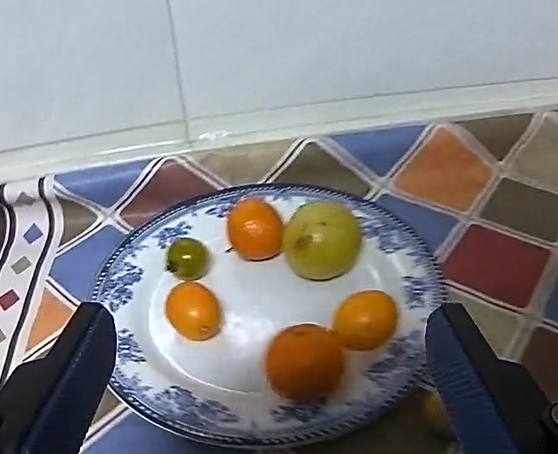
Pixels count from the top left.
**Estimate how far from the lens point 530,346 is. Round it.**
The camera is separated from point 530,346 by 28 cm.

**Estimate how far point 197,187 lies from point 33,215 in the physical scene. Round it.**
The distance from point 33,215 to point 197,187 is 14 cm.

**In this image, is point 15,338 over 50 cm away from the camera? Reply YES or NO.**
NO

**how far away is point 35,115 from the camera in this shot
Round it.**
The distance between the lens and point 35,115 is 37 cm.

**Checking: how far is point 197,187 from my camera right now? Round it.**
In this image, the depth of point 197,187 is roughly 40 cm.

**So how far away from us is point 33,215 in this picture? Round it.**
The image puts point 33,215 at a depth of 39 cm.

